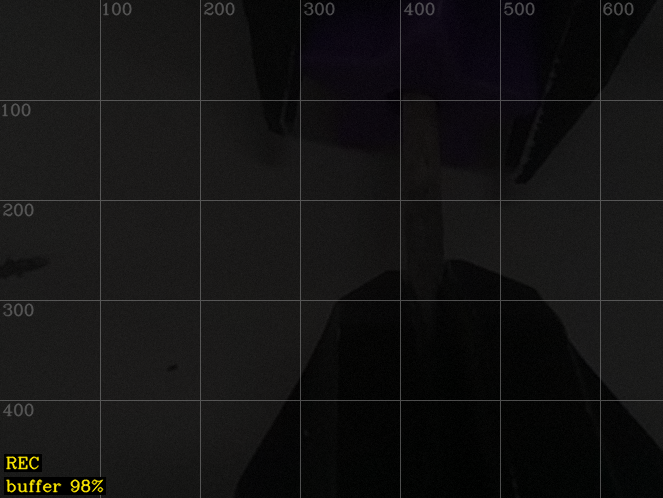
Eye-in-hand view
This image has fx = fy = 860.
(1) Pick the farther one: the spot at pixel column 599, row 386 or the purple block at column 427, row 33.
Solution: purple block at column 427, row 33
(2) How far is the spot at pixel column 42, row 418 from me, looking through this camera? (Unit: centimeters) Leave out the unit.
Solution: 11
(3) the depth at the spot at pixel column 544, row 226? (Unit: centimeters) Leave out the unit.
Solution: 12
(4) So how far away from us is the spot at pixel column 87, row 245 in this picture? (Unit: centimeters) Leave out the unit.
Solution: 12
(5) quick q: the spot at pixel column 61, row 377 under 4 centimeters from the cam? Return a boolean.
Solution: False
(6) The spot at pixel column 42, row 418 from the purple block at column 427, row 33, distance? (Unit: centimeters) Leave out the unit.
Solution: 7
